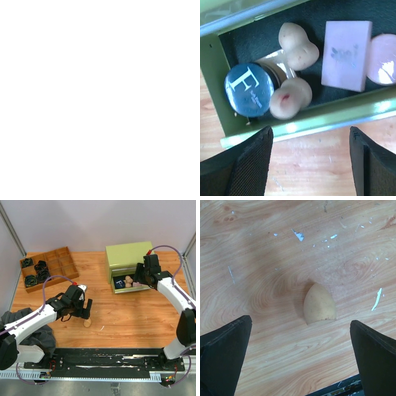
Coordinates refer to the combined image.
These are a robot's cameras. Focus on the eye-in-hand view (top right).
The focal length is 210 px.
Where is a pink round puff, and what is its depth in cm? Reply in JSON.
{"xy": [389, 59], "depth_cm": 22.5}
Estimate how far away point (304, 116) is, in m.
0.226
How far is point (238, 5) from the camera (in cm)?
12.9
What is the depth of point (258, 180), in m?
0.113
